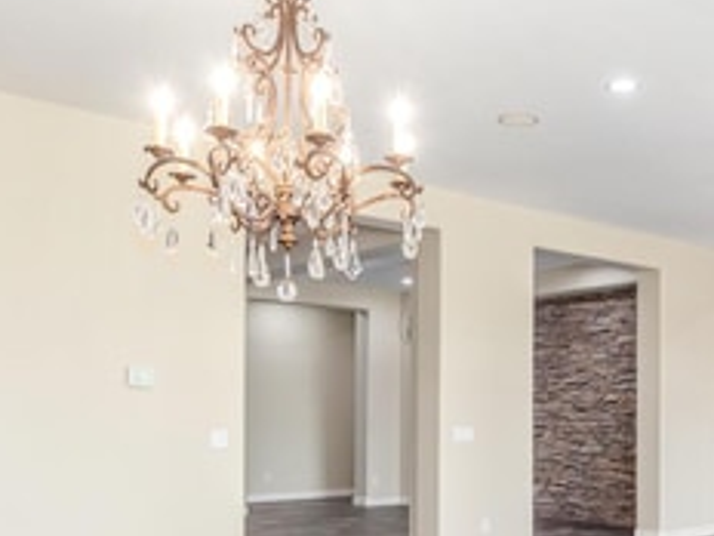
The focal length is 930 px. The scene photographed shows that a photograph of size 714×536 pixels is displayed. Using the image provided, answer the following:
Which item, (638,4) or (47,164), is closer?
(638,4)

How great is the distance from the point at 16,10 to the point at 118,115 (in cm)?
142

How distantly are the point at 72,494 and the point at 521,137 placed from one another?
3.41 metres

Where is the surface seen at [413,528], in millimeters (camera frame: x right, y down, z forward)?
(468, 2114, 7355)

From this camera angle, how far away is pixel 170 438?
232 inches

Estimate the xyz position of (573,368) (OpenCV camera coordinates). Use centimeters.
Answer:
(258, 117, 1068)

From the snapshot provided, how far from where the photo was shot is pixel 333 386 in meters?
13.3

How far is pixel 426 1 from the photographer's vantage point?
413 centimetres

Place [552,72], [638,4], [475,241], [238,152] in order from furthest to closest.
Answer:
1. [475,241]
2. [552,72]
3. [638,4]
4. [238,152]

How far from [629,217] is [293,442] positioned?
6.55 meters

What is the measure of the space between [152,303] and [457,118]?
214 cm

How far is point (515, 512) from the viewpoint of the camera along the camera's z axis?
295 inches

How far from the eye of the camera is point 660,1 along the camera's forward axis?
3.95 meters

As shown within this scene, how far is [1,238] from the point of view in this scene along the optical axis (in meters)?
5.54

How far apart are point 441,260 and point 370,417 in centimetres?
560

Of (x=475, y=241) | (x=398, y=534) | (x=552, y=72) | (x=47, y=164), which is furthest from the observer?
(x=398, y=534)

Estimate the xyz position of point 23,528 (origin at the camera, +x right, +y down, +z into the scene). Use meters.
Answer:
(-1.81, 1.47, 5.38)

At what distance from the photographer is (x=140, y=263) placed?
19.4 feet

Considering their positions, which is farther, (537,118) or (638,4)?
(537,118)

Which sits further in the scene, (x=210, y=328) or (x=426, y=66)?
(x=210, y=328)

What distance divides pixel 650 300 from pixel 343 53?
530 centimetres

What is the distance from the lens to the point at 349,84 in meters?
5.14

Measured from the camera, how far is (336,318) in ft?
44.3
